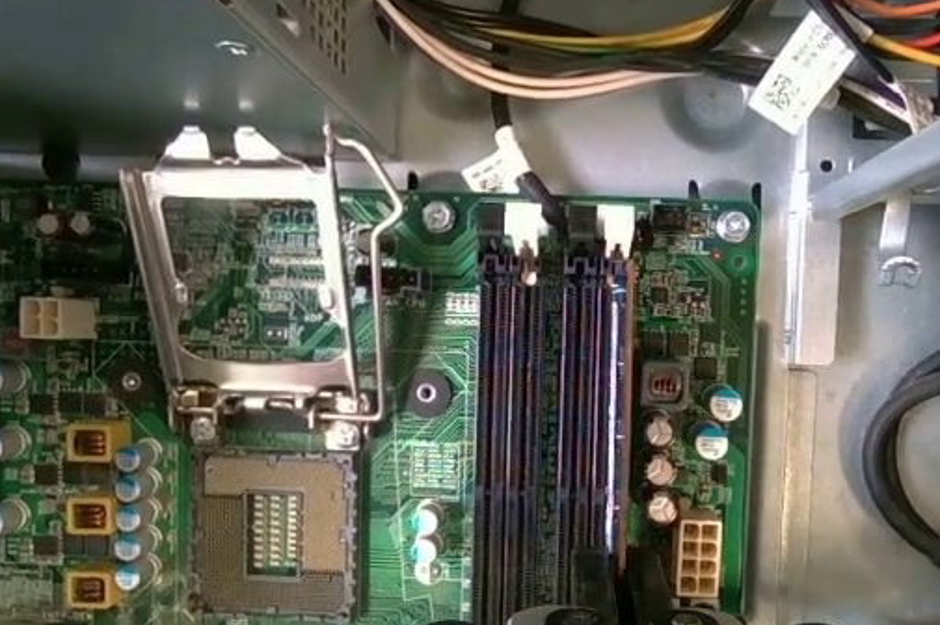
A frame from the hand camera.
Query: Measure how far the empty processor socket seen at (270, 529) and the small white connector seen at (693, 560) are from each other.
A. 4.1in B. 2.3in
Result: A
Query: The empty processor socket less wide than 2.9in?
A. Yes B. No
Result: A
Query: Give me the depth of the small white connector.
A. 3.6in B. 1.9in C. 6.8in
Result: C
